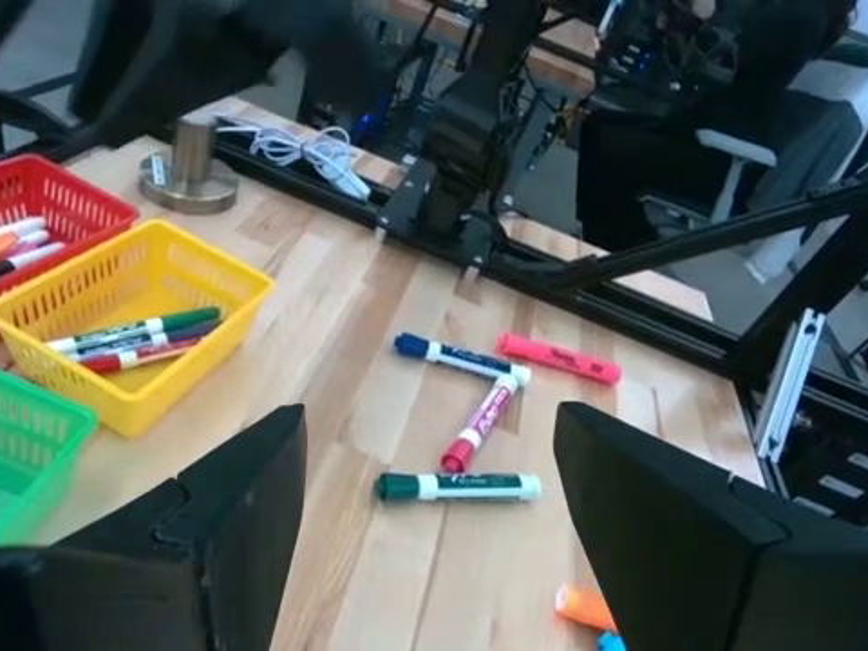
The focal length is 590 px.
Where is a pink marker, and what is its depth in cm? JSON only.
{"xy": [583, 364], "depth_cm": 55.0}
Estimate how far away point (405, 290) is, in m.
0.577
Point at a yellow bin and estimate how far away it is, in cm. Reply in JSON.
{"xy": [152, 273], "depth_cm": 46.1}
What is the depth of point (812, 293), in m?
0.556
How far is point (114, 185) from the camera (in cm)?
56.5
